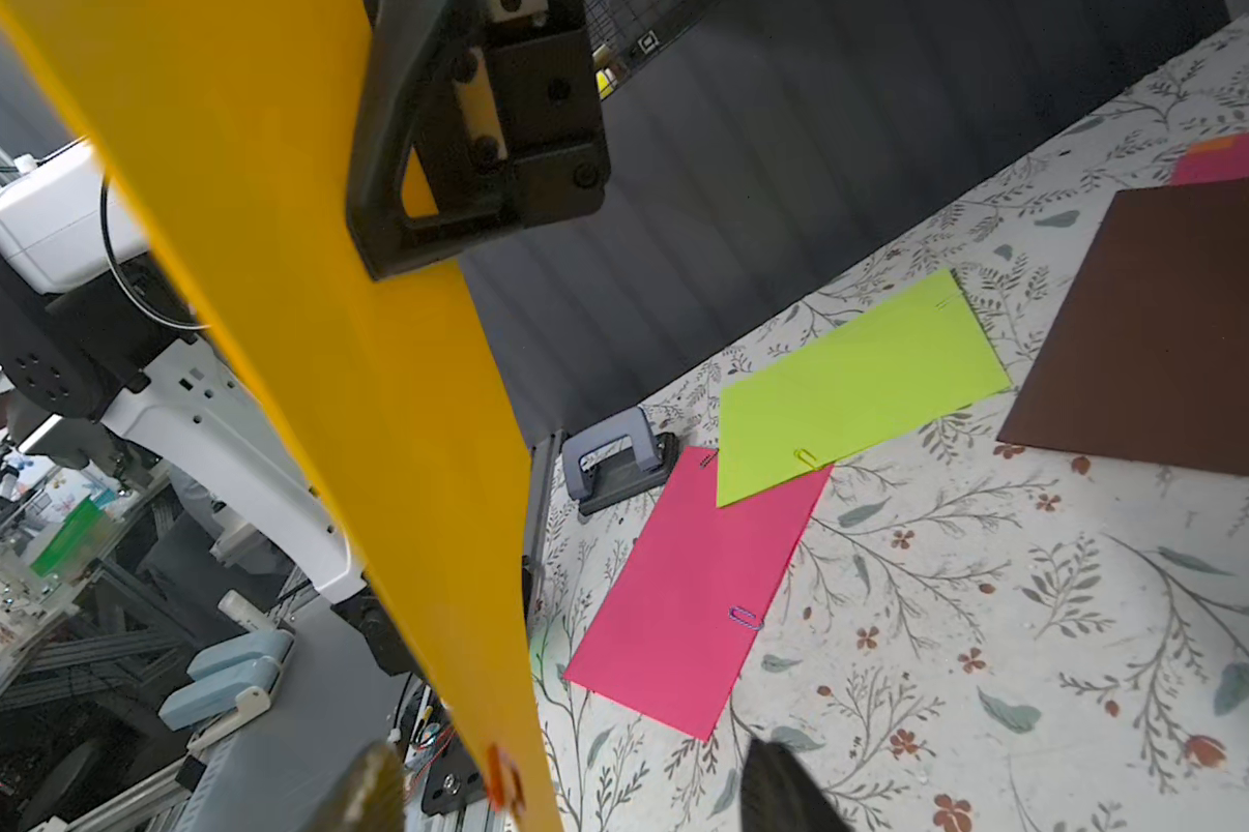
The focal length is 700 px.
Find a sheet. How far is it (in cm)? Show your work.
Pixel: (904, 364)
Edges: (721, 439), (981, 327)
Apparent size = √((981 − 721)² + (439 − 327)²) = 283 px
Physical size ≈ 20.7 cm
Distance from the camera = focal length × physical size ÷ apparent size = 700 × 20.7 ÷ 283 = 51.2 cm
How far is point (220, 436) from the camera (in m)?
0.445
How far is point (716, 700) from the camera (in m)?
0.414
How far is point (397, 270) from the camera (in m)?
0.149
